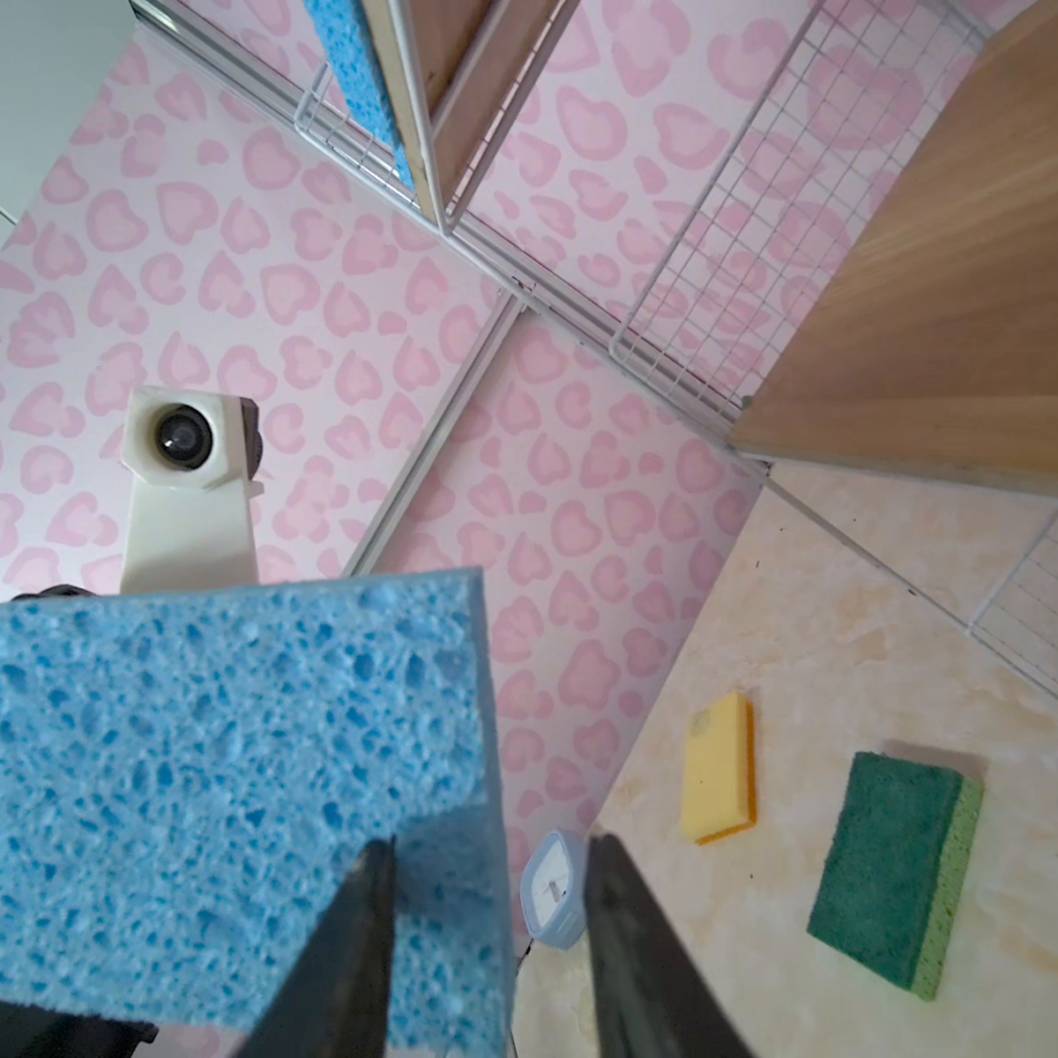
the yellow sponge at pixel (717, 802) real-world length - 11.5 cm
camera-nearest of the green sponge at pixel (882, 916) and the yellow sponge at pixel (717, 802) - the green sponge
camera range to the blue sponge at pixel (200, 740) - 9.9 cm
